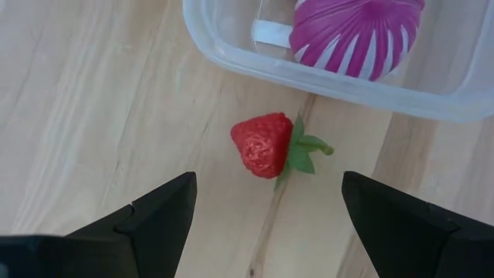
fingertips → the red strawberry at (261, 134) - 2.3 cm
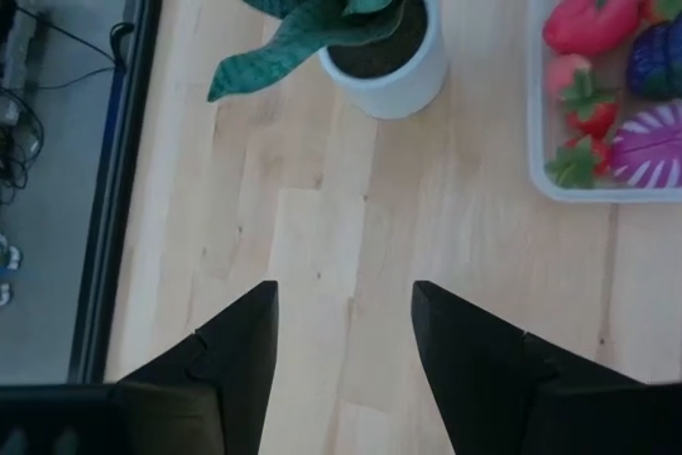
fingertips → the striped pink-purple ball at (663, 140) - 27.0 cm
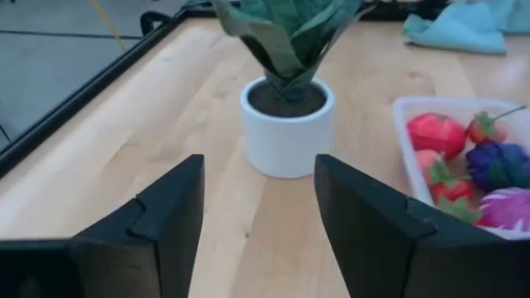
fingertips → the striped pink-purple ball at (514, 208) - 24.7 cm
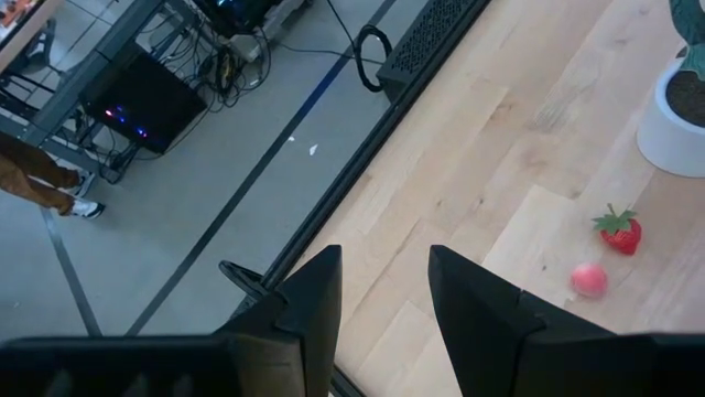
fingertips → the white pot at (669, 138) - 37.0 cm
